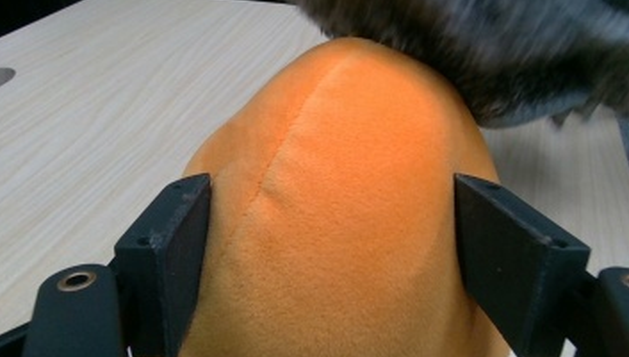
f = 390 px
Q1. Which has more distance from the camera: the point at (204, 93) or the orange plush ball at (346, 229)? Reply in plain English.
A1. the point at (204, 93)

Q2. please estimate depth for the point at (596, 129)
Reply in plain English.
A2. Close to 26.9 centimetres.

Q3. Compare the depth of the point at (54, 54) and the point at (588, 199). Which is farther? Reply in plain English.
A3. I think the point at (54, 54).

Q4. I'm trying to figure out how much farther back the point at (164, 6) is than the point at (20, 209). Any idea? Reply in plain English.
A4. Just about 24.6 centimetres.

